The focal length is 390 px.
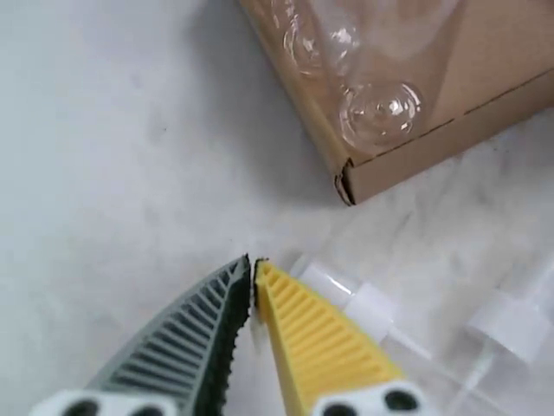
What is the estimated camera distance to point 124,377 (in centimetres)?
8.2

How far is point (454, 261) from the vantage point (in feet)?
0.515

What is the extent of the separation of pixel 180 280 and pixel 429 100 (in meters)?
0.139

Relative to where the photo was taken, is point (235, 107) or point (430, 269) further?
point (235, 107)

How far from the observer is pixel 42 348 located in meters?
0.187

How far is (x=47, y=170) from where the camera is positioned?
0.711ft

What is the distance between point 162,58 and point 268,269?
0.153 meters

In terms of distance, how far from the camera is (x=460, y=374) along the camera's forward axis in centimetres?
14.6

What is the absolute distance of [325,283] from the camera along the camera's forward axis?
0.540 ft

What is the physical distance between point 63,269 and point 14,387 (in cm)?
5.9

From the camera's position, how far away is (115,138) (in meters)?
0.212

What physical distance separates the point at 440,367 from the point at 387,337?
0.021 metres

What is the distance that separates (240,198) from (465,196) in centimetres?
9.8

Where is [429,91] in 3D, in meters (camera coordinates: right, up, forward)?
(0.068, 0.053, 0.176)

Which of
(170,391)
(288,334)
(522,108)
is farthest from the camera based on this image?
(522,108)

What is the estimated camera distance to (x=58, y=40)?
243 mm

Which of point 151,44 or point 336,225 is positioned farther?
point 151,44

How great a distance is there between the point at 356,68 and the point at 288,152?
0.051m

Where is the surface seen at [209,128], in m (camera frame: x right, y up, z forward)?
(-0.035, 0.041, 0.201)

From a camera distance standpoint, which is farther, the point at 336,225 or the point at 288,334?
the point at 336,225

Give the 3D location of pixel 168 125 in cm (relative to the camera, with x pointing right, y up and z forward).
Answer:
(-5.8, 4.4, 20.7)

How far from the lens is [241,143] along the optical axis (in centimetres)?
19.4

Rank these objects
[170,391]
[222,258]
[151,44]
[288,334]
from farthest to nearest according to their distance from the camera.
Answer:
1. [151,44]
2. [222,258]
3. [288,334]
4. [170,391]
